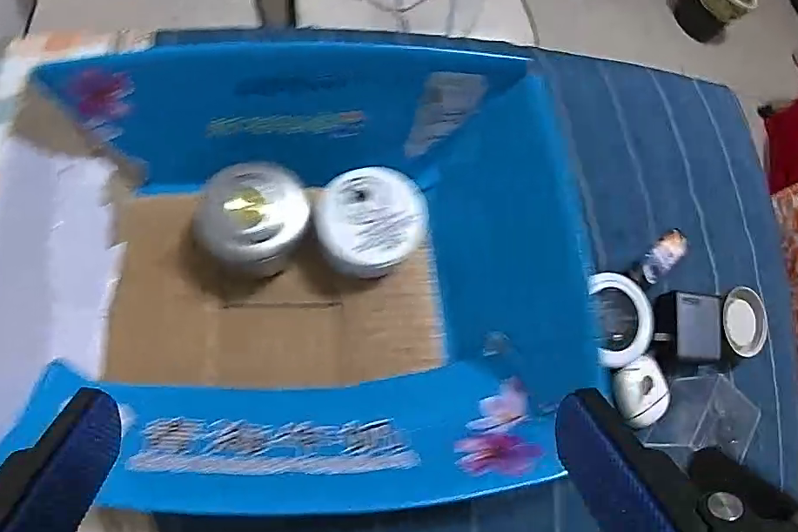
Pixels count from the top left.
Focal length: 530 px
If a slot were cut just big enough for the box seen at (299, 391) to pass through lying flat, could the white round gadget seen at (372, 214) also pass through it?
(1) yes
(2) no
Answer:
1
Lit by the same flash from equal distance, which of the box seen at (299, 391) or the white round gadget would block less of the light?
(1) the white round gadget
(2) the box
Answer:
1
